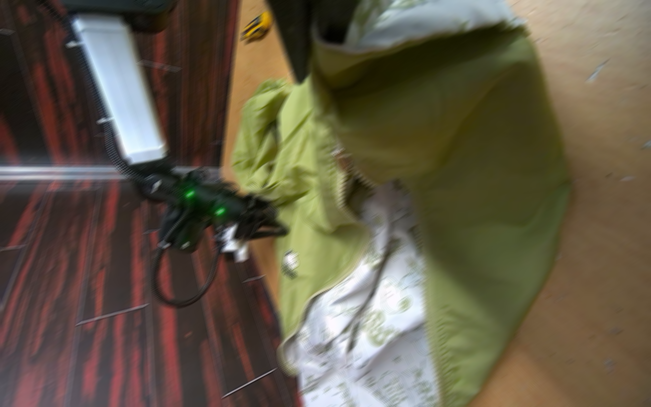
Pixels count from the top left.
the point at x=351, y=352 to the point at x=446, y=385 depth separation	6.9 cm.
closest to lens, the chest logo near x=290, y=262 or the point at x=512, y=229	The point at x=512, y=229.
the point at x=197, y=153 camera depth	90.2 cm.
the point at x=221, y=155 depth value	95.4 cm.
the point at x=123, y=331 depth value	46.3 cm.
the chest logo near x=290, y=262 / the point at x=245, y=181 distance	17.4 cm.
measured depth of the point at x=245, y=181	45.3 cm.
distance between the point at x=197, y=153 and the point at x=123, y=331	61.0 cm.
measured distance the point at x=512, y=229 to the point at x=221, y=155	96.8 cm.
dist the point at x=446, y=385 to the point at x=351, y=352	10.6 cm.
